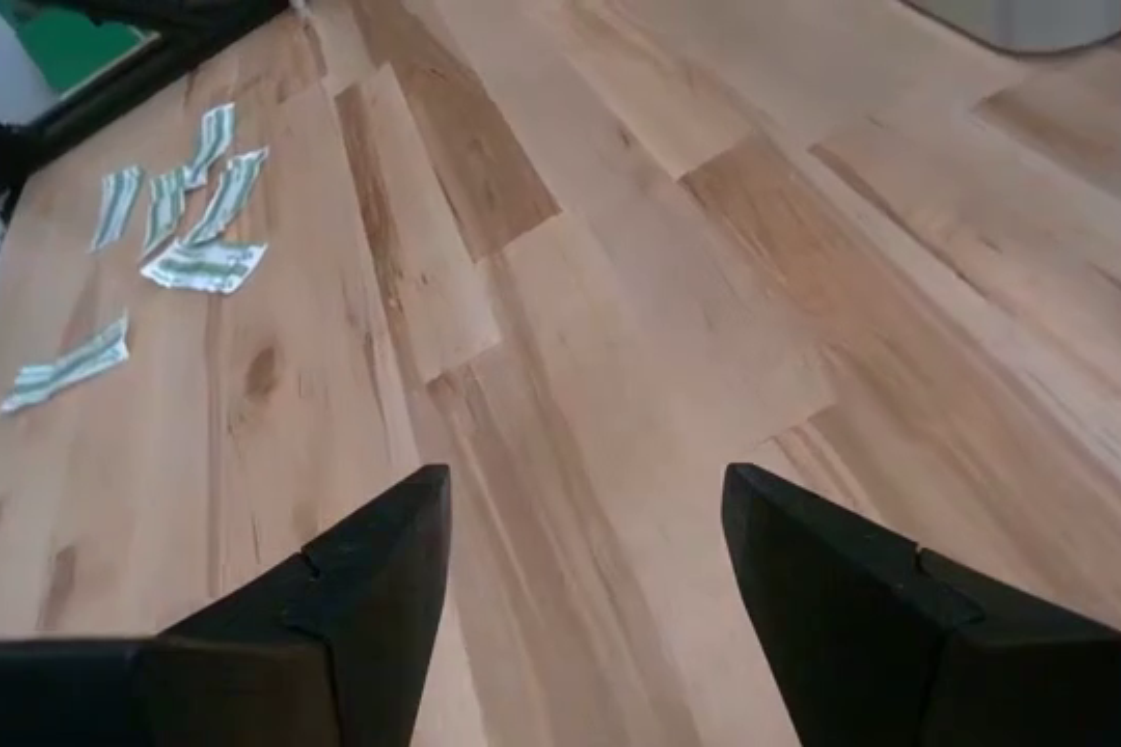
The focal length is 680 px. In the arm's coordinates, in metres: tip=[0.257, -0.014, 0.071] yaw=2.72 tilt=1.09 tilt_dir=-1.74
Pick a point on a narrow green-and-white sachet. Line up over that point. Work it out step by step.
Narrow green-and-white sachet: pixel (38, 380)
Going straight down, the gripper lands at: (721, 634)
Error right in the image: about -0.359 m
Error up in the image: about 0.185 m
Image right, in the arm's axes = (cos(yaw), sin(yaw)) = (cos(2.72), sin(2.72)) = (-0.912, 0.409)
Image up, in the arm's axes = (-sin(yaw), cos(yaw)) = (-0.409, -0.912)
Move = error right * image right + error up * image up = -0.359 * (-0.912, 0.409) + 0.185 * (-0.409, -0.912) = (0.252, -0.316) m
Target = tip + move = (0.257, -0.014) + (0.252, -0.316) = (0.509, -0.330) m
Length of the move = sqrt(0.252^2 + (-0.316)^2) = 0.404 m
Lined up before the move (within 0.02 m)? 0.404 >= 0.02, so no
